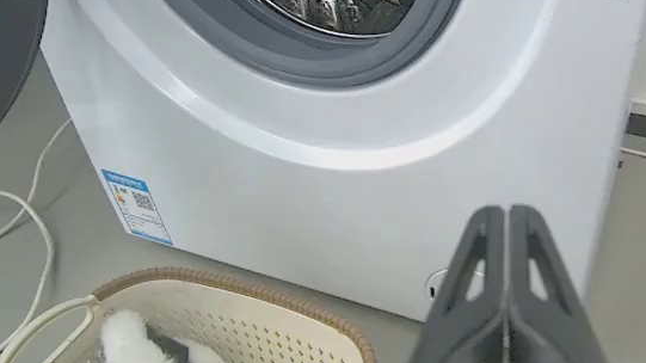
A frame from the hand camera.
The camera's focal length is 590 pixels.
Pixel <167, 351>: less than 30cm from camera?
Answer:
no
